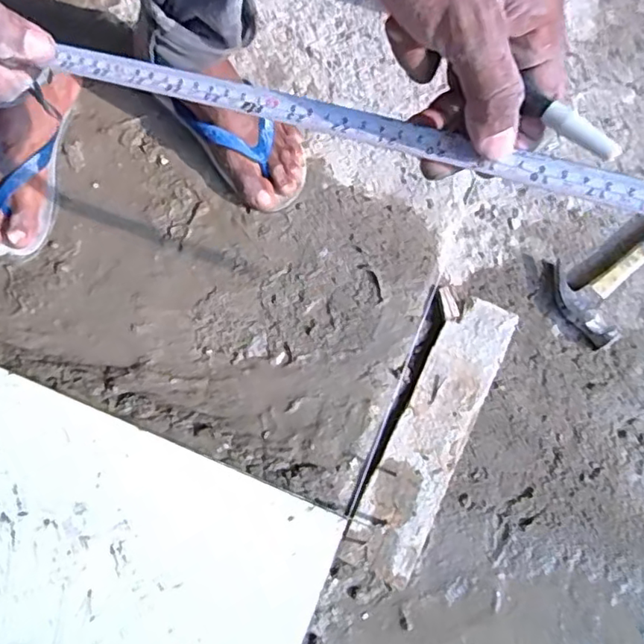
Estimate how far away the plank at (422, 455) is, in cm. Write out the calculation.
Edge pixels: (480, 298), (377, 578)
Physical span ≈ 30.8 cm
Span in pixels = √((480 − 377)² + (578 − 298)²) = 298 px
Focal length ≈ 570 px
Distance = focal length × physical span ÷ span in pixels = 570 × 30.8 ÷ 298 = 58.9 cm
